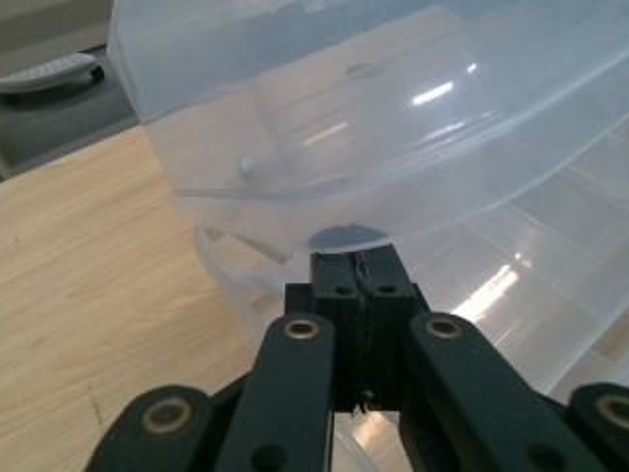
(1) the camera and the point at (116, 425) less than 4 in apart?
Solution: yes
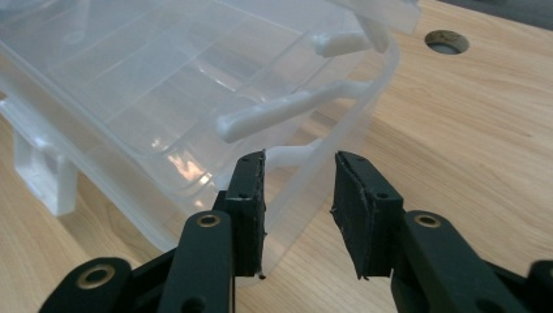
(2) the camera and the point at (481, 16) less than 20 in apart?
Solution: yes
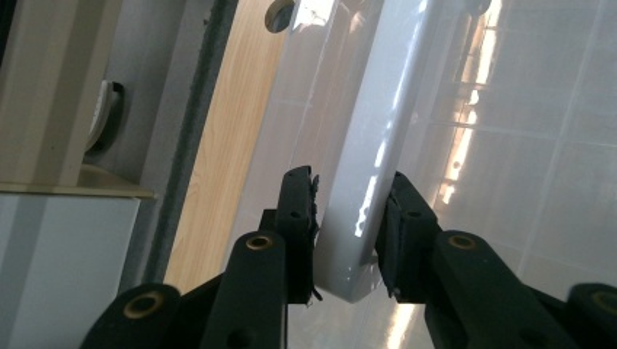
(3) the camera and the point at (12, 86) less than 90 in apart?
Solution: yes
